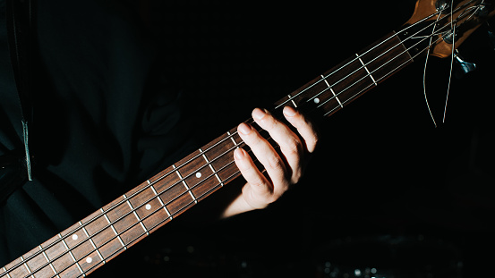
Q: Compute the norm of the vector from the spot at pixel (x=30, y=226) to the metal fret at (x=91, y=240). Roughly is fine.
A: Around 8 cm.
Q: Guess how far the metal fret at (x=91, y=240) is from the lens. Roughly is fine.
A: Around 62 cm.
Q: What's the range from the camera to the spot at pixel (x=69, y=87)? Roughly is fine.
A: Around 70 cm.
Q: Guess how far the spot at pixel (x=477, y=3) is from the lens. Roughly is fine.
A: Around 63 cm.
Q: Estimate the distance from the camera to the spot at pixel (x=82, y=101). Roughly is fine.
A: Around 70 cm.
